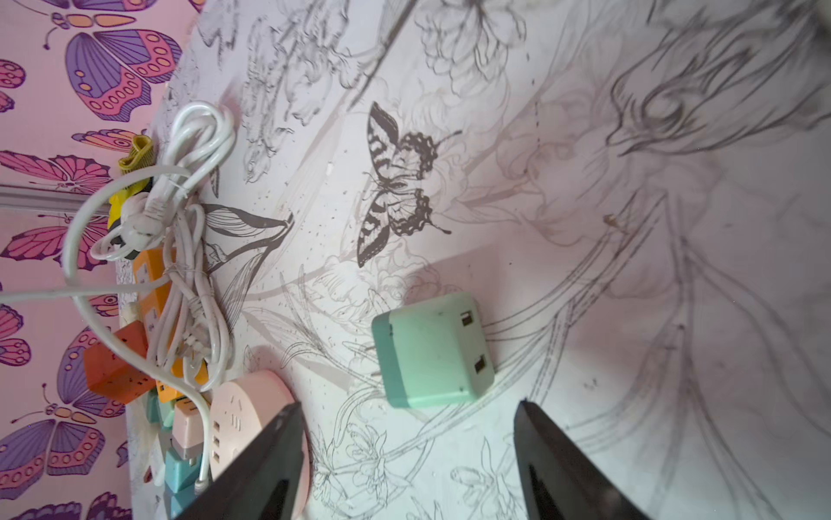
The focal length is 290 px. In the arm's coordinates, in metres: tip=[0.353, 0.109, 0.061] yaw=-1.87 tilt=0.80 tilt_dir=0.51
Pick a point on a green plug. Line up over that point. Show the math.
Green plug: pixel (431, 352)
Where the gripper would land: (446, 397)
Error right in the picture: about -0.006 m
Error up in the picture: about 0.015 m
Picture right, in the arm's axes = (cos(yaw), sin(yaw)) = (cos(-1.87), sin(-1.87)) = (-0.295, -0.956)
Picture up, in the arm's axes = (-sin(yaw), cos(yaw)) = (0.956, -0.295)
Move = error right * picture right + error up * picture up = -0.006 * (-0.295, -0.956) + 0.015 * (0.956, -0.295) = (0.016, 0.001) m
Goal = tip + move = (0.353, 0.109) + (0.016, 0.001) = (0.369, 0.110) m
Length of the move = sqrt(0.016^2 + 0.001^2) = 0.016 m
Lined up already (within 0.02 m)? 0.016 < 0.02, so yes
